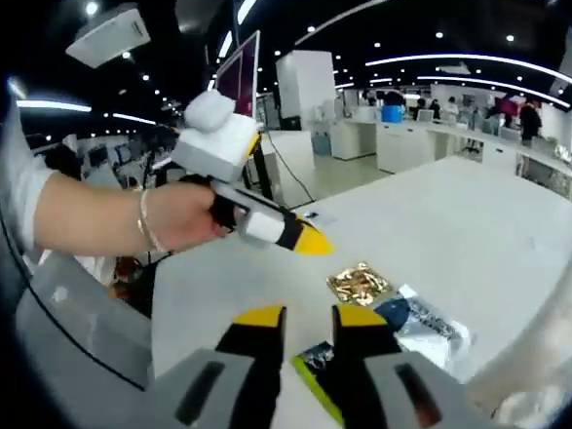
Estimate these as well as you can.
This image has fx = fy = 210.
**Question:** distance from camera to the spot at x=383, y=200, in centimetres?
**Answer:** 37.4

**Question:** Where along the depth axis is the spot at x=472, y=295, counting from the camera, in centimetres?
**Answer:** 14.8

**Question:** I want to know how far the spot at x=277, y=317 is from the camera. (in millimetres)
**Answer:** 99

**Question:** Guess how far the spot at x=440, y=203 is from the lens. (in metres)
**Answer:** 0.331

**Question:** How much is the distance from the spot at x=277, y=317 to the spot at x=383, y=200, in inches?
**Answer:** 13.8

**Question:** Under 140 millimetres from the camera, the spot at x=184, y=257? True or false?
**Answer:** false

